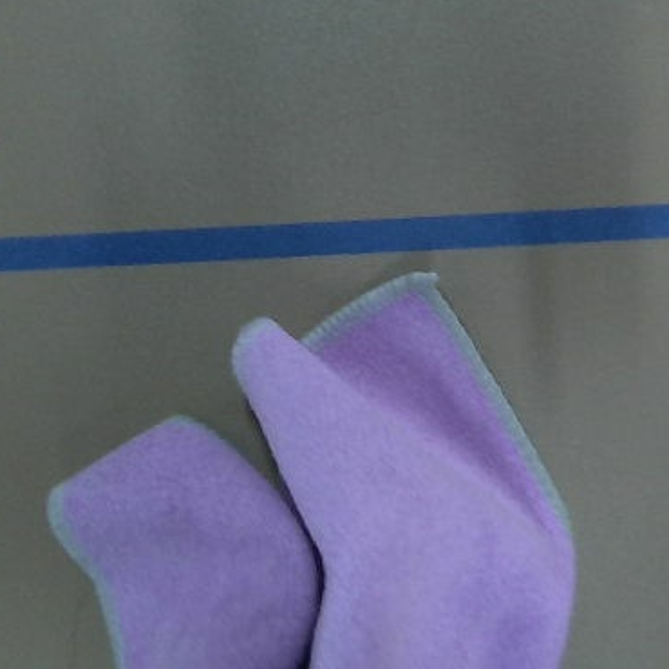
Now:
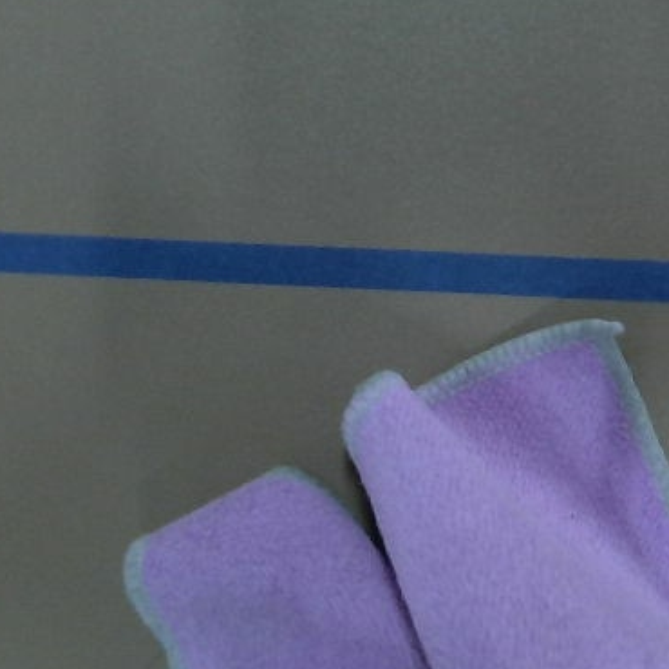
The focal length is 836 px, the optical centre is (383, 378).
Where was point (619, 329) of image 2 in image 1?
[435, 280]
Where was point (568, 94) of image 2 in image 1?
[381, 90]
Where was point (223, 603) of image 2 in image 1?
[132, 527]
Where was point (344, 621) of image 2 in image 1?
[229, 528]
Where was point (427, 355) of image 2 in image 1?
[290, 311]
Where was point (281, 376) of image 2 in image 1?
[171, 340]
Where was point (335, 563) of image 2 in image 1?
[220, 482]
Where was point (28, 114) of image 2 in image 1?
out of view
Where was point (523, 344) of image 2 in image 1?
[366, 294]
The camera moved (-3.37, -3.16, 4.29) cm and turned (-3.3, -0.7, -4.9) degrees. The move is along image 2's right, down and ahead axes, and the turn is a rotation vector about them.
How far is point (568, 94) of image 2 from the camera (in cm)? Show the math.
In image 1: (381, 90)
Lens distortion: small
Corrected for the turn = (381, 90) rotated by (3.3, 0.7, 4.9) degrees = (419, 36)
Shift in x = 419 - 568 = -149 px
Pixels from centre = 419 - 383 = 36 px
Depth = (focal length · move right - pixels from centre · move ahead) / shift = (836 · (-3.37) - 36 · 4.29) / (-149) = (-2817.32 - 154.44) / (-149) = -2971.76 / (-149) = 19.9 cm
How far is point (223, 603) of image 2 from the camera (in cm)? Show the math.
In image 1: (132, 527)
Lens distortion: small
Corrected for the turn = (132, 527) rotated by (3.3, 0.7, 4.9) degrees = (135, 456)
Shift in y = 456 - 603 = -147 px
Pixels from centre = 456 - 378 = 78 px
Depth = (focal length · move down - pixels from centre · move ahead) / shift = (836 · (-3.16) - 78 · 4.29) / (-147) = (-2641.76 - 334.62) / (-147) = -2976.38 / (-147) = 20.2 cm
